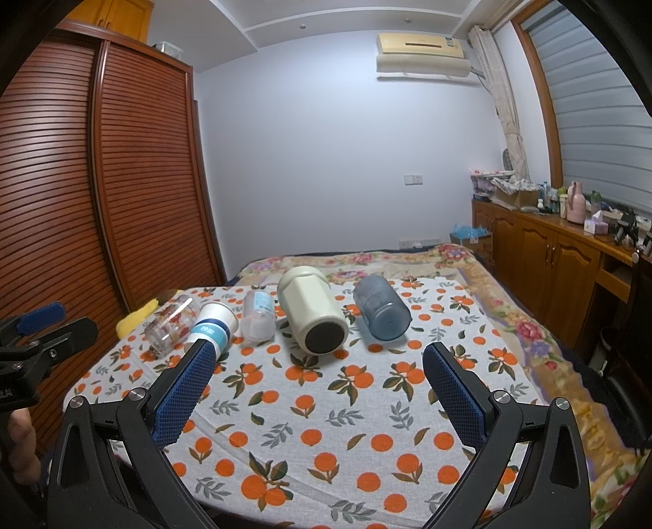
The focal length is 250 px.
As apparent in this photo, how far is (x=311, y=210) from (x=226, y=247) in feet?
3.246

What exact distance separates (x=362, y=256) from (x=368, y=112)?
54.00 inches

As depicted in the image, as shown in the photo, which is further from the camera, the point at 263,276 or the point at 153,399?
the point at 263,276

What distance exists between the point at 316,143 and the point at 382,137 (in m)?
0.593

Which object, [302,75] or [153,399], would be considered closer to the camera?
[153,399]

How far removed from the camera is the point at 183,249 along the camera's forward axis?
114.8cm

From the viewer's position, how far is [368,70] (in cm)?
172.2

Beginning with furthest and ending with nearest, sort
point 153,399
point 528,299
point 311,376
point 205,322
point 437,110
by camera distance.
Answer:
point 437,110 > point 528,299 > point 205,322 > point 311,376 > point 153,399

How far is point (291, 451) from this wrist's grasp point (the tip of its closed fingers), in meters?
0.153

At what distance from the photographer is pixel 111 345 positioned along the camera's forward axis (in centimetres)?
66.1

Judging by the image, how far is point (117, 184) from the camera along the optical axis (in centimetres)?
70.0

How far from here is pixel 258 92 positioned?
190.3 cm

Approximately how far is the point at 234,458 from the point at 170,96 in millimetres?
1521

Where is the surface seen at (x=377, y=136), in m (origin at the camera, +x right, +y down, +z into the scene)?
(0.518, -1.178, 1.956)

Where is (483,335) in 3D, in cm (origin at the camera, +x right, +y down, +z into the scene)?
(24.3, 9.7, 30.4)

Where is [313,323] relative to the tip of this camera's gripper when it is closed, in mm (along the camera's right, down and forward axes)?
(-8, 30, 171)

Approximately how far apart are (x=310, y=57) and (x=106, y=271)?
236.6 centimetres

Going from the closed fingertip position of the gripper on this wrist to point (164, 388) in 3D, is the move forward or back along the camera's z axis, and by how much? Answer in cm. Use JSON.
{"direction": "back", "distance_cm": 6.1}

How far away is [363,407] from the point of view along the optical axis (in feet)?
0.778

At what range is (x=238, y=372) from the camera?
30.8cm

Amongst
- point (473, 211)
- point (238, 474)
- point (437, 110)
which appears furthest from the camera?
point (473, 211)

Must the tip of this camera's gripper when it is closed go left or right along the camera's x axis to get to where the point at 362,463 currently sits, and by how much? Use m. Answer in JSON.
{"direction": "right", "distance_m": 0.037}

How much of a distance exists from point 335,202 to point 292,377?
207.4 centimetres

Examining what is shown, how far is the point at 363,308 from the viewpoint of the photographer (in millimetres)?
366

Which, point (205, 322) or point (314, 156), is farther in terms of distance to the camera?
point (314, 156)

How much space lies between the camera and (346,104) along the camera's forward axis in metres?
1.880

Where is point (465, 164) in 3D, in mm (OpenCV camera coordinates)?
(1374, -991, 1916)
